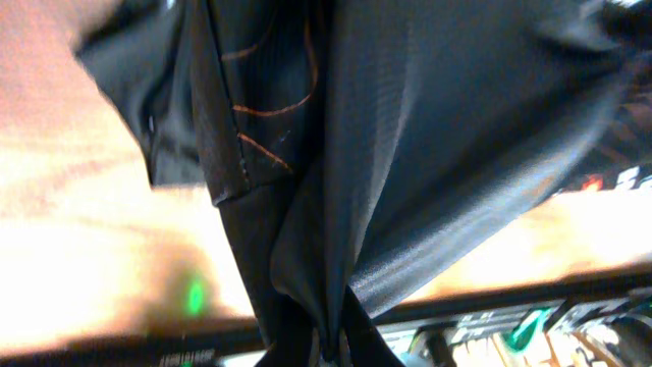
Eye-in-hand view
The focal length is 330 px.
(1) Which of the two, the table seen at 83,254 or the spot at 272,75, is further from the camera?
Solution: table seen at 83,254
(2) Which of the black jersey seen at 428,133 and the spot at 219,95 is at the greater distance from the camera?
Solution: black jersey seen at 428,133
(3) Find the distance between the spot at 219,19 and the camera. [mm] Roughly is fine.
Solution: 140
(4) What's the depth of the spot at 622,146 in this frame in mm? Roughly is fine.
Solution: 236
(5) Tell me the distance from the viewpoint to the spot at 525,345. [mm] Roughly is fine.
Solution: 384
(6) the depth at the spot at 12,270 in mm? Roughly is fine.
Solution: 218
